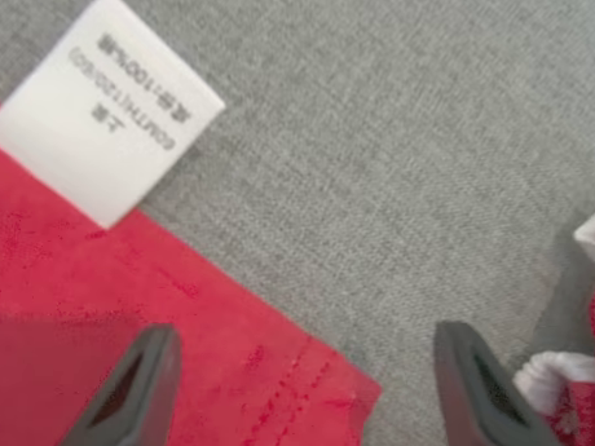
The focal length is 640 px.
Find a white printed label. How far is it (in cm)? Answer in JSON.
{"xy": [110, 109], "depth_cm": 10.5}
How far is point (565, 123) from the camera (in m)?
0.165
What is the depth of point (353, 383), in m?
0.124
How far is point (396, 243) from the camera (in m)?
0.143
